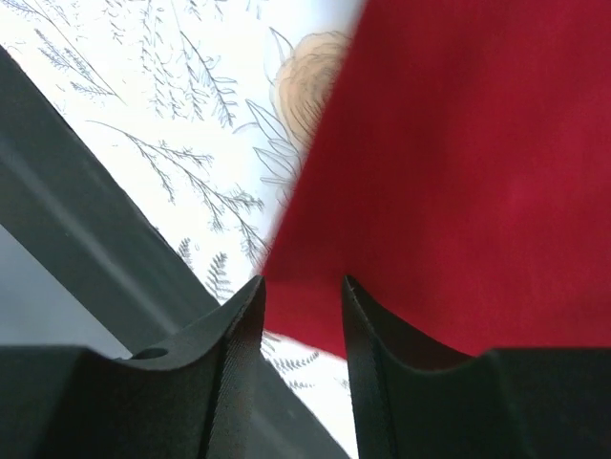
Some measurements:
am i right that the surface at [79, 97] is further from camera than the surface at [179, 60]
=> yes
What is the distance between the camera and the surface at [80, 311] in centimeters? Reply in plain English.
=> Looks like 27 centimeters.
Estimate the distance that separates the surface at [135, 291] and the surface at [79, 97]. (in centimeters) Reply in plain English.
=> About 12 centimeters apart.
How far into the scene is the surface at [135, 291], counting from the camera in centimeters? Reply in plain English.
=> Looks like 23 centimeters.
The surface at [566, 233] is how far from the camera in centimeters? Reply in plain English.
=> I'd say 12 centimeters.
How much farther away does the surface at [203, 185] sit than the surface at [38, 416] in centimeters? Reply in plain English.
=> Just about 13 centimeters.
